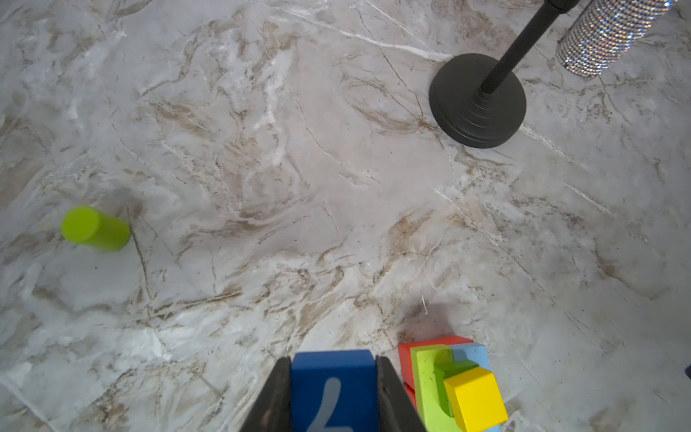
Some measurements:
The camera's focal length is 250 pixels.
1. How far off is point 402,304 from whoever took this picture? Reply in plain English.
Relative to the camera, point 402,304 sits at a depth of 0.251 metres.
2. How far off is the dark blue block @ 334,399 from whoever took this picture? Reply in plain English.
Relative to the camera, the dark blue block @ 334,399 sits at a depth of 0.080 metres.
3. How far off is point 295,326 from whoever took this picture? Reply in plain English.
Relative to the camera, point 295,326 sits at a depth of 0.234 metres.
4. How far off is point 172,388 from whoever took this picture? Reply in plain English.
Relative to the camera, point 172,388 sits at a depth of 0.208 metres.
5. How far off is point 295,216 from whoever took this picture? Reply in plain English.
Relative to the camera, point 295,216 sits at a depth of 0.262 metres.
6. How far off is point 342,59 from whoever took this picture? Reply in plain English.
Relative to the camera, point 342,59 sits at a depth of 0.322 metres.
